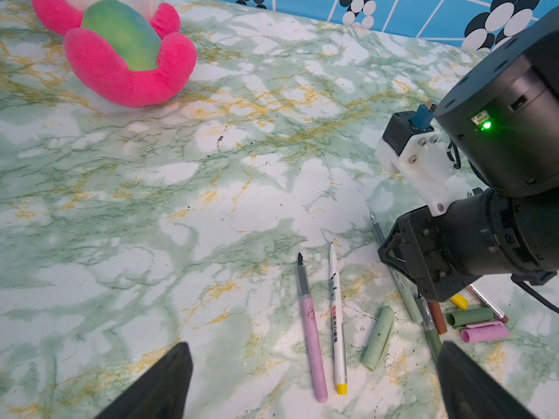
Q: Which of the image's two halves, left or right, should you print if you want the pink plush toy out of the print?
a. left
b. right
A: b
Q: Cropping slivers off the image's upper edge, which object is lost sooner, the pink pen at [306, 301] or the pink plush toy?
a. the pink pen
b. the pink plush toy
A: b
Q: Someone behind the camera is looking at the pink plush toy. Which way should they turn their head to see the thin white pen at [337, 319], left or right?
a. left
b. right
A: b
